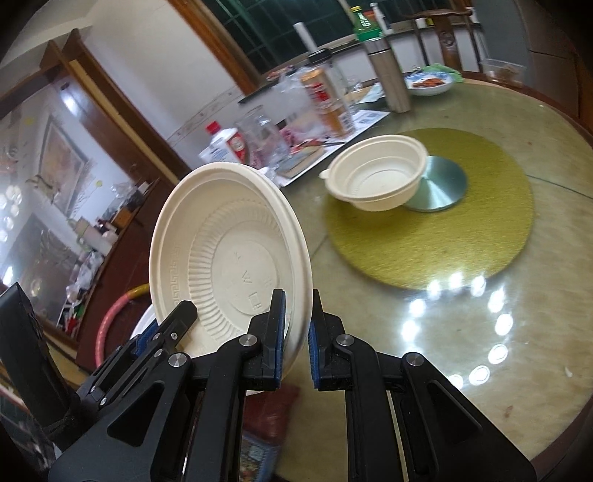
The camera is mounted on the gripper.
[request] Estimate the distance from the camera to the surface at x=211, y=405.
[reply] roughly 4.9 centimetres
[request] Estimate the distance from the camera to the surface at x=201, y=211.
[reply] roughly 16.6 centimetres
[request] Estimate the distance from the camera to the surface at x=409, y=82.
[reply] roughly 48.4 centimetres
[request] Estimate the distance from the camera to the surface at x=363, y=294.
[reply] roughly 26.3 centimetres
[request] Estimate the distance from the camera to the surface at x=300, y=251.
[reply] roughly 9.7 centimetres
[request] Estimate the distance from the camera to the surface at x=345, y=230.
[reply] roughly 30.9 centimetres
